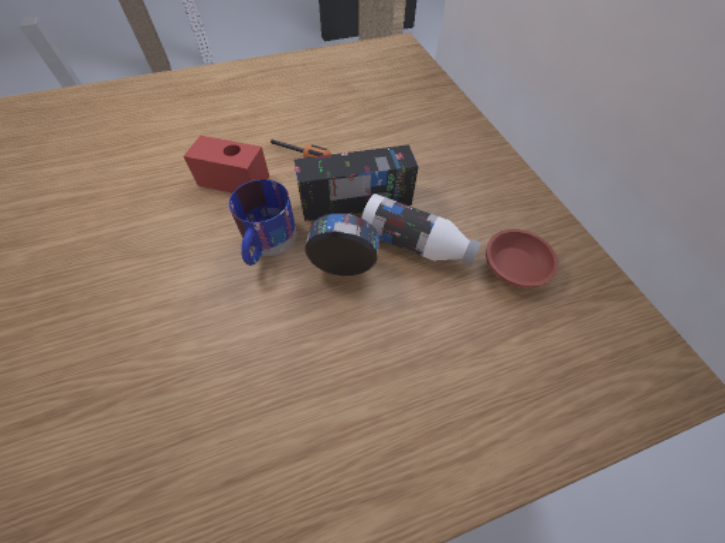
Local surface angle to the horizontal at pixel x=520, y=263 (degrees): 0
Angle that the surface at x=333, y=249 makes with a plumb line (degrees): 0
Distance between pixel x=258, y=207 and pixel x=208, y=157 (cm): 9.8
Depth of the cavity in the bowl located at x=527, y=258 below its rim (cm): 1.9
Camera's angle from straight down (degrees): 33
